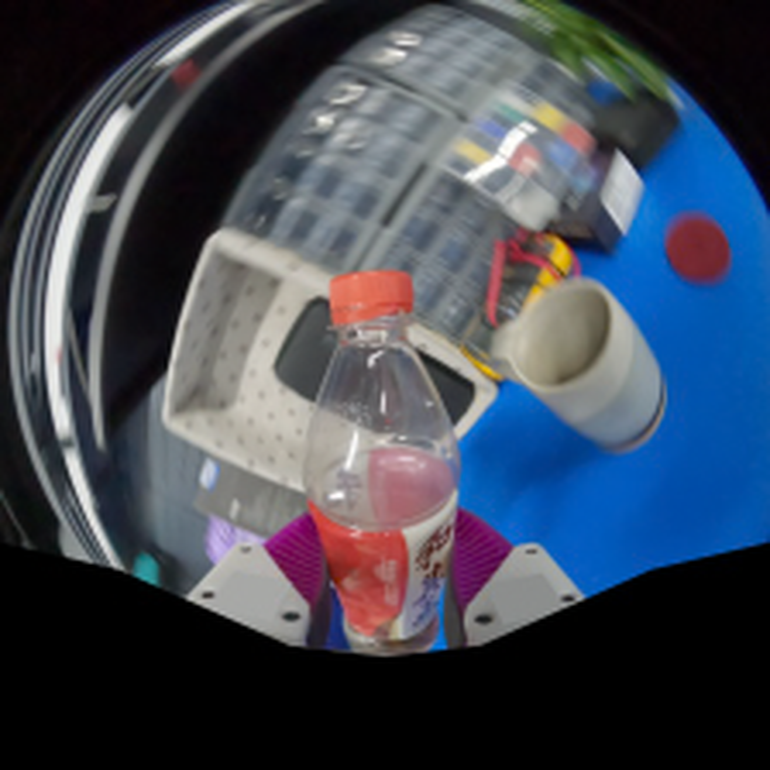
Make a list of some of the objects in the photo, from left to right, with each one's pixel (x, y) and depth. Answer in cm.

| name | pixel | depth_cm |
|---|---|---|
| white plastic basket | [245, 297] | 32.3 |
| red cable | [493, 293] | 31.1 |
| white ceramic mug | [575, 348] | 17.1 |

